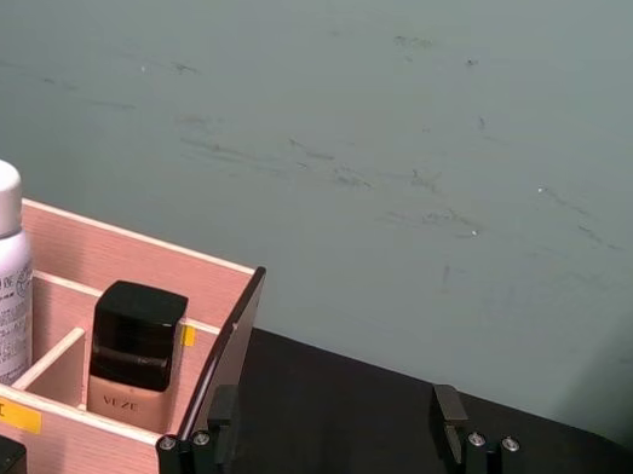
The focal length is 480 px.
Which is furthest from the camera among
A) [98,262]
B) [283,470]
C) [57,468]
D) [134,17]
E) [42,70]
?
[42,70]

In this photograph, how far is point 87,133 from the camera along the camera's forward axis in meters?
0.435

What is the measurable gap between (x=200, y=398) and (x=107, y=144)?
31.2cm

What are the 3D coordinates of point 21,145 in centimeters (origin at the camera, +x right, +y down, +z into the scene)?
(-28.0, -8.7, 44.9)

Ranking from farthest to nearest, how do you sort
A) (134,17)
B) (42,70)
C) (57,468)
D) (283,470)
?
(42,70)
(134,17)
(283,470)
(57,468)

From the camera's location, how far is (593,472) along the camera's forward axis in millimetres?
410

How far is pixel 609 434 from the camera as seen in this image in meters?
0.479

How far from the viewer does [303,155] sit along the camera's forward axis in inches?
16.35

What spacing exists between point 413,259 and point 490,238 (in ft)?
0.229

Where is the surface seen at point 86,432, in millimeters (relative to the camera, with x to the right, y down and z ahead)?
(-100, 85, 203)

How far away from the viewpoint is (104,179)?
0.449 meters

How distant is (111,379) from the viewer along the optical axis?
0.222m

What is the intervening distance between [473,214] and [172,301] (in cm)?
28.4

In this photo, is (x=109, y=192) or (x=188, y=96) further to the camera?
(x=109, y=192)

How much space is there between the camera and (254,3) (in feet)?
1.229

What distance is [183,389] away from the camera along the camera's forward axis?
0.825 ft

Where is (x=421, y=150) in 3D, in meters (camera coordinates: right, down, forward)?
(0.088, -0.072, 0.400)

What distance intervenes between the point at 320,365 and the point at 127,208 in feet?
0.779

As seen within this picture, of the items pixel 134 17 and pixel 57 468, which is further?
pixel 134 17

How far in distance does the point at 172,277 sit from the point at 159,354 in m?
0.090

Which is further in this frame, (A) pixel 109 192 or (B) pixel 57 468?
(A) pixel 109 192

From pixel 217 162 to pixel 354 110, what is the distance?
0.426 feet

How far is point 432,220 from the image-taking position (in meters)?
0.421
